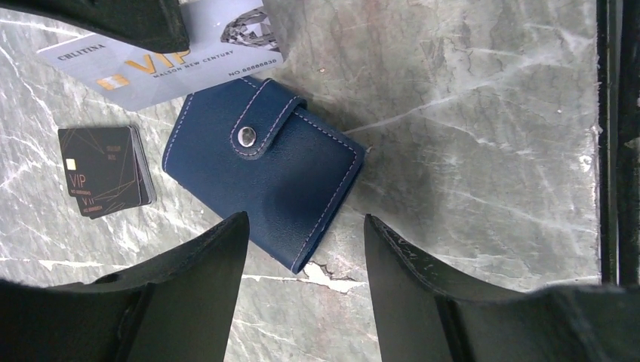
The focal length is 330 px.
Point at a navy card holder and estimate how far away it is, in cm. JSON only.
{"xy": [256, 156], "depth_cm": 15.9}
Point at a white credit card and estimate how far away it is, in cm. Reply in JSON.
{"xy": [140, 78], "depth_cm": 14.7}
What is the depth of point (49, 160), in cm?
27.5
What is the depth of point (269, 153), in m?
0.16
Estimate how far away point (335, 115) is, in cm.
16.2
